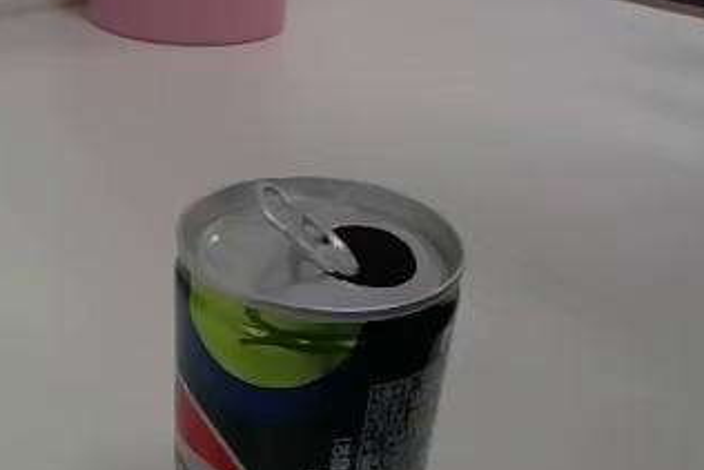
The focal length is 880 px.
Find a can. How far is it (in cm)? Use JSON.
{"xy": [313, 353], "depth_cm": 14.3}
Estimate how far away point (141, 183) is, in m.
0.42
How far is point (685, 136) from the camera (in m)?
0.53
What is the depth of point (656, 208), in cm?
43.8
